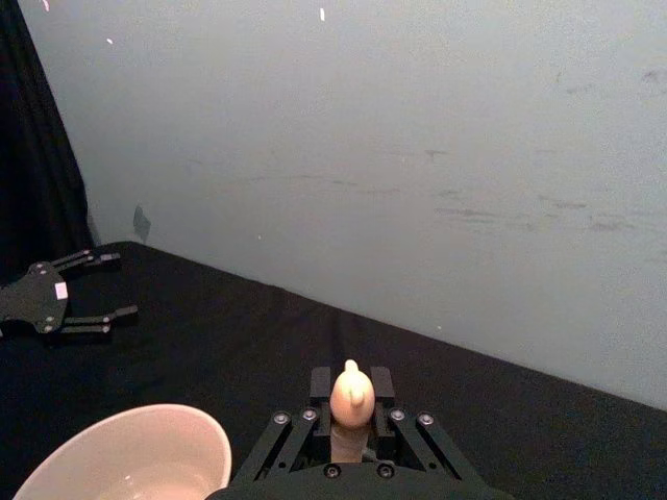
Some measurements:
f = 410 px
[request] Estimate the camera's range to the spot at pixel column 666, row 125.
[reply] 12.1 in
[request] From this vantage point, how far off is the spot at pixel column 199, row 272?
[reply] 27.4 in
[request] Which is closer: the spot at pixel column 352, row 129, the spot at pixel column 184, row 193?
[reply] The spot at pixel column 352, row 129
[request] Is it the spot at pixel column 171, row 145 or the spot at pixel column 547, row 314 that's farther from the camera?
[reply] The spot at pixel column 171, row 145
[request] Depth of the spot at pixel column 100, row 90 from the viewer?
[reply] 28.7 in
